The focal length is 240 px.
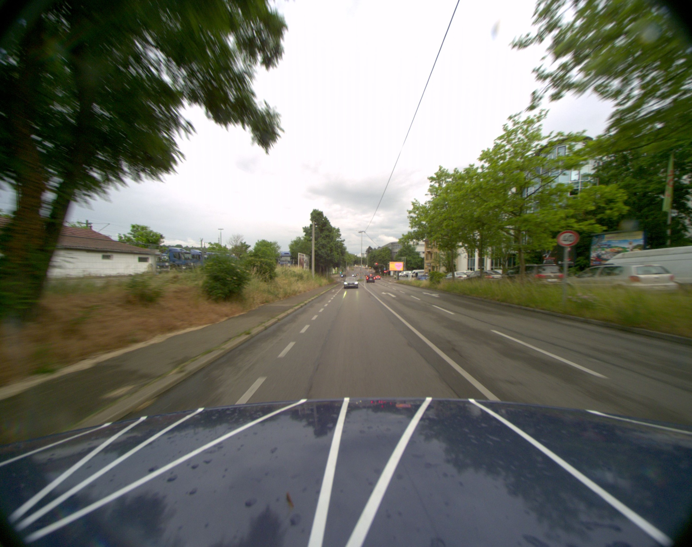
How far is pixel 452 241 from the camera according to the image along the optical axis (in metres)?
22.0

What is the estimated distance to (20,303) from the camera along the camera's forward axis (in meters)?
4.12

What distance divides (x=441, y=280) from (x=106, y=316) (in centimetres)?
2507

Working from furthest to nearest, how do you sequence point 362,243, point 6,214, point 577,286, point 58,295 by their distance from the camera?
point 362,243 > point 577,286 > point 58,295 > point 6,214

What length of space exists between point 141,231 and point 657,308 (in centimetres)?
4588

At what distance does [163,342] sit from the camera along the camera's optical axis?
19.2 ft

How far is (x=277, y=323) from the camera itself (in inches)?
335

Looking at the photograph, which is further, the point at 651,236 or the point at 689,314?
the point at 651,236

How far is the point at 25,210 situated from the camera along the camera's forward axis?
3.97m

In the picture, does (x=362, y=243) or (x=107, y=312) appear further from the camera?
(x=362, y=243)

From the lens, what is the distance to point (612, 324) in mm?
7133

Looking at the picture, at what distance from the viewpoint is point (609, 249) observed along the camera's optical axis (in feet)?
65.3

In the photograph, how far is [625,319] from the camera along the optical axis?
21.8ft

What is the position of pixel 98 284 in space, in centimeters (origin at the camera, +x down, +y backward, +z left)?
(24, -727, 745)

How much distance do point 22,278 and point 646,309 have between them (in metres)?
14.5

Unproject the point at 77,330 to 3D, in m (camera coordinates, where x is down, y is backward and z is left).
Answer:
(1.06, -4.75, 5.28)

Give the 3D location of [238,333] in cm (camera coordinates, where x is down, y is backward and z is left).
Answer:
(163, -692, 312)

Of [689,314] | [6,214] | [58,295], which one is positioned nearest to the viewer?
[6,214]

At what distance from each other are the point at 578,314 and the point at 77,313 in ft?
47.3

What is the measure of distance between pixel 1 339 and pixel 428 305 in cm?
1419

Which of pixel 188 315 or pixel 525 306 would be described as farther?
pixel 525 306

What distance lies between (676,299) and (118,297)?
1613cm

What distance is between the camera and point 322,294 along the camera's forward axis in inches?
825
